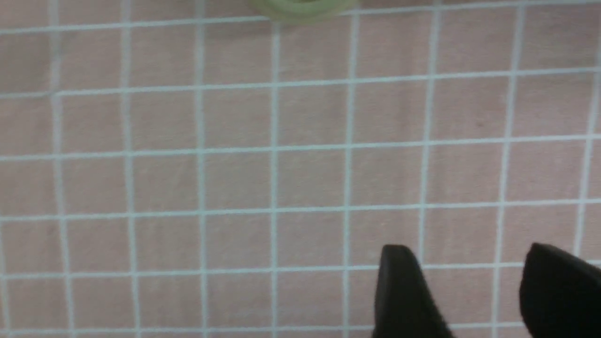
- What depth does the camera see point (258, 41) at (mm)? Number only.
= 265
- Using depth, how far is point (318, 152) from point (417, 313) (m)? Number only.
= 0.192
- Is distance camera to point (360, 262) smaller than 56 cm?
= Yes.
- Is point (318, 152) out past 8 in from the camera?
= Yes.
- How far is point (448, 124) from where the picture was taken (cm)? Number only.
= 26.3
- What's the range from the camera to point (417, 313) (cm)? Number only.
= 8.6
